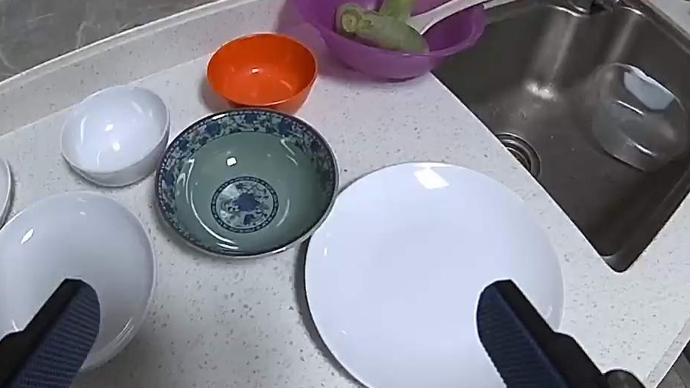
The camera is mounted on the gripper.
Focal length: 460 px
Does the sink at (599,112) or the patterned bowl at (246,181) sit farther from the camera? sink
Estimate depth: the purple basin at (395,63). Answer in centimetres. 47
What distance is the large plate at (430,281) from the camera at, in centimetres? 37
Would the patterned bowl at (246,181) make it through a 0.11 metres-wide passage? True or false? False.
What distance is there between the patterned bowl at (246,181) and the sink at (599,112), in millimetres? 767
